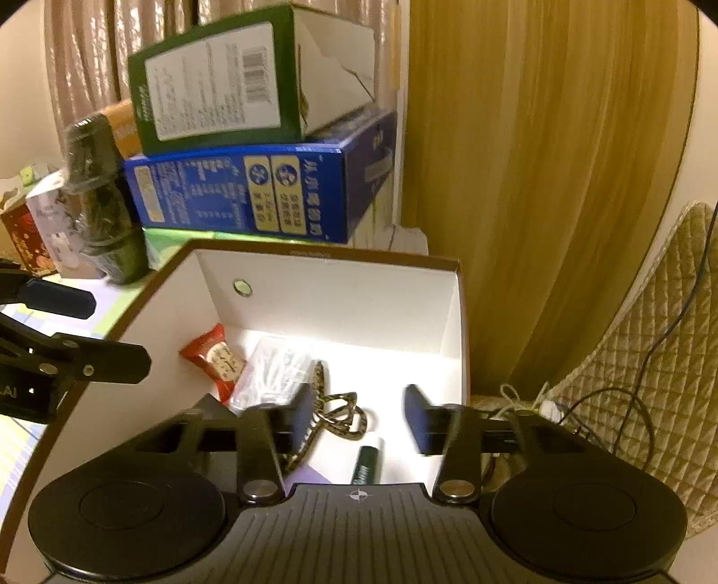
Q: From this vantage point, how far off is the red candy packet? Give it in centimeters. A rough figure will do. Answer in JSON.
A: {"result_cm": 29}
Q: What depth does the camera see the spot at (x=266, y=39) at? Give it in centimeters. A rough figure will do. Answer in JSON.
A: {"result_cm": 19}
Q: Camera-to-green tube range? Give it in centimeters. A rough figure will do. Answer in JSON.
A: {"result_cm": 24}
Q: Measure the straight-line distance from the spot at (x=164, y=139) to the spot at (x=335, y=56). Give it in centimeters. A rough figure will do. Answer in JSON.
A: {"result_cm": 19}
